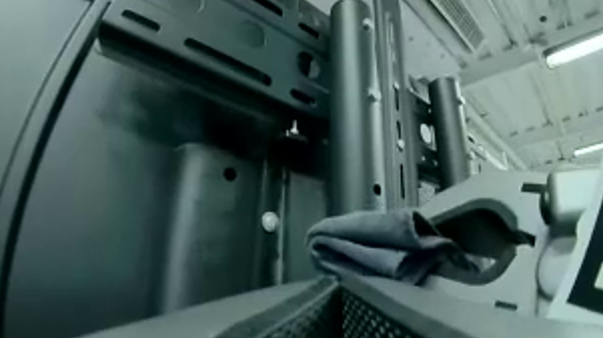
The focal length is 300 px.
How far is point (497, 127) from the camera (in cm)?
345.7
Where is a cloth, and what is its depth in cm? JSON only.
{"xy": [399, 245], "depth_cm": 15.1}
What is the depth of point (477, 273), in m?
0.153
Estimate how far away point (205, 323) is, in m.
0.075
